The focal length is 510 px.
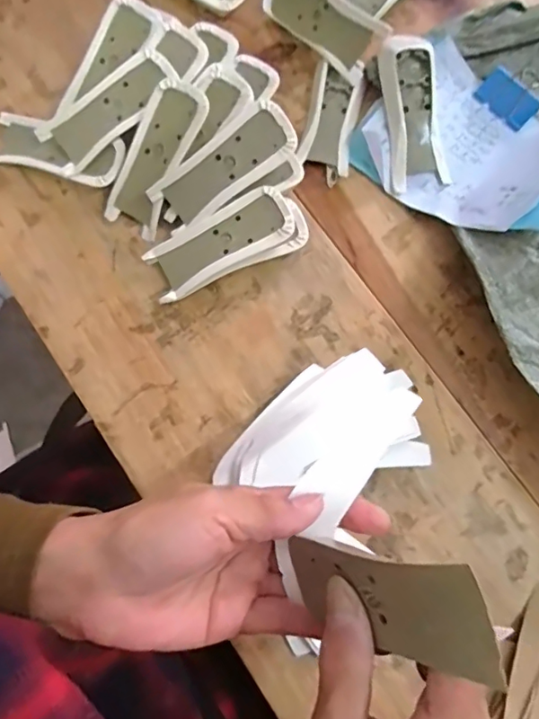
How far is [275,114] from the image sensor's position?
38.2cm

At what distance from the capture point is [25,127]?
1.403 feet

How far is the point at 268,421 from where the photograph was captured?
1.221 feet

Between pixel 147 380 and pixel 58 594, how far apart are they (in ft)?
0.61

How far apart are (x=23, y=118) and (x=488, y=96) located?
39.6cm

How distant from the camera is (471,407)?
394 millimetres

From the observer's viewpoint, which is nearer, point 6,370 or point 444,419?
point 444,419

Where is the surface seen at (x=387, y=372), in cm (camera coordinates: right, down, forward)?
(9.2, 1.0, 39.8)

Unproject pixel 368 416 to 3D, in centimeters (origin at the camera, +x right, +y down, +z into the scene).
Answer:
(7.4, 4.2, 38.1)

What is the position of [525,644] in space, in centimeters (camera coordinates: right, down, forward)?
(17.4, 19.4, 34.9)

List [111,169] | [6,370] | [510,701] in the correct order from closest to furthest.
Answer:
[510,701]
[111,169]
[6,370]

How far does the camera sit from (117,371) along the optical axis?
0.39 meters

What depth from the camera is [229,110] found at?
0.40 meters

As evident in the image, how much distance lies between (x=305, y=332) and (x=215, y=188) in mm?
132

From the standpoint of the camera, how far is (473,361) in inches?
15.85

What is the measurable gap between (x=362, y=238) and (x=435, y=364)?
0.390ft

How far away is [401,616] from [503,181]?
0.35m

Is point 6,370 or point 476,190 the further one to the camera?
point 6,370

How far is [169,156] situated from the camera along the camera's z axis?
40.3 centimetres

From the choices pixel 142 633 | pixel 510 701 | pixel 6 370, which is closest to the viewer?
pixel 142 633

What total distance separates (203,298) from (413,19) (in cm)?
33.2

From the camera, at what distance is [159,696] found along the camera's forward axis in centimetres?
28.0

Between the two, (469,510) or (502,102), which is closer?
(469,510)
